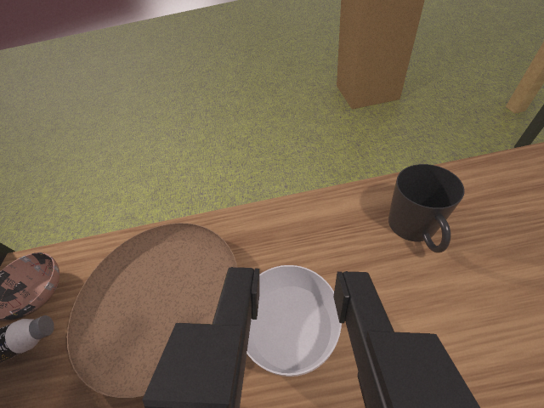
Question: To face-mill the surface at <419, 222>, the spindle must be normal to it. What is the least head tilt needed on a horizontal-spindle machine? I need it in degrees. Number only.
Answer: 4

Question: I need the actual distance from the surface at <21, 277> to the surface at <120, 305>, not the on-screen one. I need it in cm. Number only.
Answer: 20.7

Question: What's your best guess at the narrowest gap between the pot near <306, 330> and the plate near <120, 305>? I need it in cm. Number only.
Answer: 1.2

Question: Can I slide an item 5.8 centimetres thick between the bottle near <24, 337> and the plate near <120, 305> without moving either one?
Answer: no

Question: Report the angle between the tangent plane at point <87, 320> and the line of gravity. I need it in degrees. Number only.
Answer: 56

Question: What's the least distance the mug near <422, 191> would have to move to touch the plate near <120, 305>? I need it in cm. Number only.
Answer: 25.7

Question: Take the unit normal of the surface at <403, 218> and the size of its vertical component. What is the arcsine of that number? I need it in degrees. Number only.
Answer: 4

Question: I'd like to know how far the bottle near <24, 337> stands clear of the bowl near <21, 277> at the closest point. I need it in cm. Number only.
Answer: 0.7

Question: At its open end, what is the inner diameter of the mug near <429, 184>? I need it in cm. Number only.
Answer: 8.3

